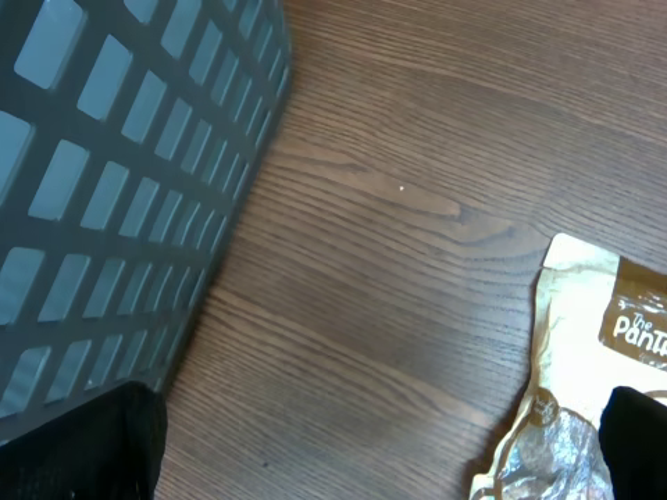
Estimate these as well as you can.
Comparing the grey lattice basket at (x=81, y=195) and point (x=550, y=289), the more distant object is point (x=550, y=289).
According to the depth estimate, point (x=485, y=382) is 29.3 cm from the camera.
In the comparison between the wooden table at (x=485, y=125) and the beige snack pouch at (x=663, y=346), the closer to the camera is the beige snack pouch.
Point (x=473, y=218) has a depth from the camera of 30.7 cm.
